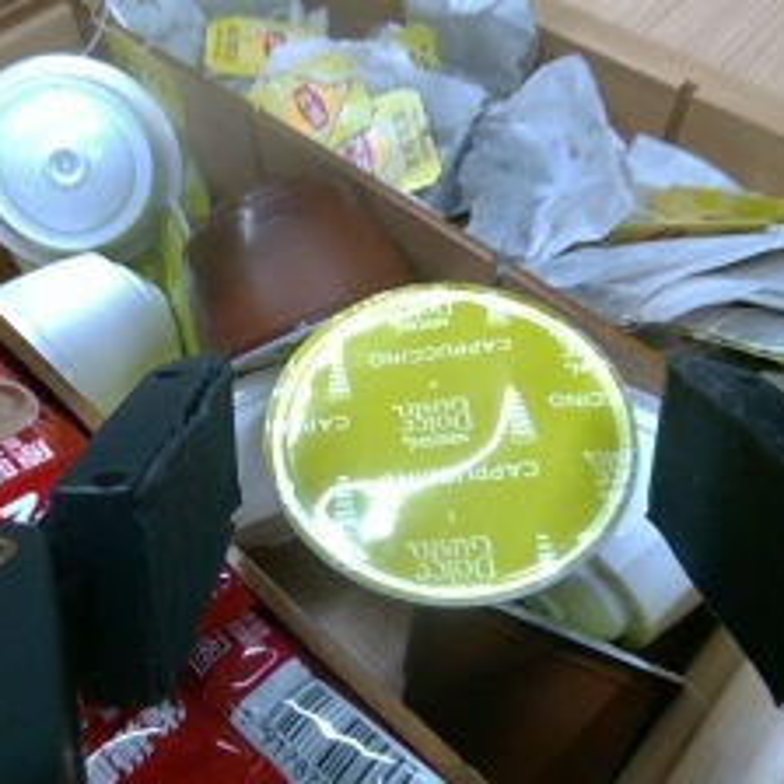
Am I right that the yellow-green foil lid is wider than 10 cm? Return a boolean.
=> False
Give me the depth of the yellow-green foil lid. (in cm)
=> 10.8
